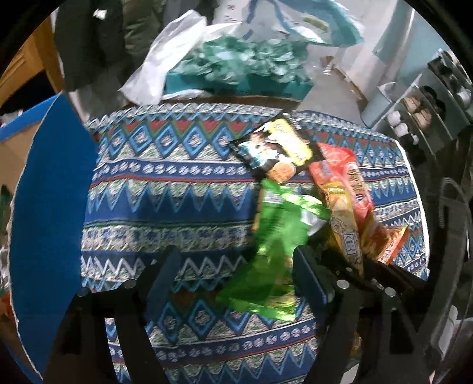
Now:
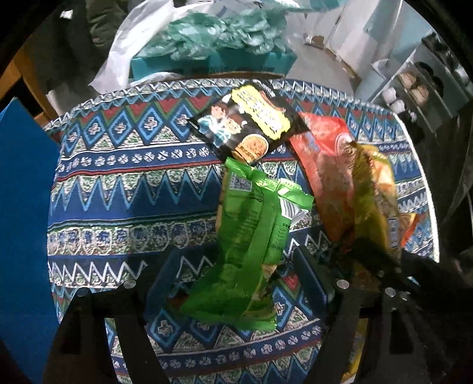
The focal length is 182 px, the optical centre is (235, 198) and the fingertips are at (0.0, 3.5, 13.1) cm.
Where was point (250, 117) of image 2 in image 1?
[281, 146]
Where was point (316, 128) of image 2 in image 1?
[330, 157]
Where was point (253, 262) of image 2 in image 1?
[280, 258]
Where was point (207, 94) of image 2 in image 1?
[243, 120]
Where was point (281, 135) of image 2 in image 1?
[304, 163]
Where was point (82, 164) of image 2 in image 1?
[130, 169]
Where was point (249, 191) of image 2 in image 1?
[280, 203]
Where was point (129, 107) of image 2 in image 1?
[174, 122]
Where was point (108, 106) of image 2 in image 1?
[153, 118]
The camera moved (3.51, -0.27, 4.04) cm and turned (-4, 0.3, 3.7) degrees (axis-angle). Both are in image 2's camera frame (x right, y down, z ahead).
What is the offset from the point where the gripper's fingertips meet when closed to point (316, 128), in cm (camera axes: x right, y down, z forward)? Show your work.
Same point in image 1: (330, 157)
Lens distortion: too large to triangulate
Depth ≈ 18.1 cm
Right of the camera ≈ 9.2 cm
Down from the camera ≈ -8.0 cm
Offset = (right, down, depth) - fingertips = (9.2, -8.0, 18.1) - (0.0, 3.5, 13.1) = (9.2, -11.5, 5.0) cm
Would the fingertips close on that exact spot? no
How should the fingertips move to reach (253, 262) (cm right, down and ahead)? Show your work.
Same point in image 1: (280, 258)
Lens distortion: too large to triangulate
Depth ≈ 11.6 cm
Right of the camera ≈ 1.2 cm
Down from the camera ≈ 4.3 cm
Offset = (right, down, depth) - fingertips = (1.2, 4.3, 11.6) - (0.0, 3.5, 13.1) = (1.2, 0.8, -1.5) cm
Would the fingertips close on that exact spot? yes
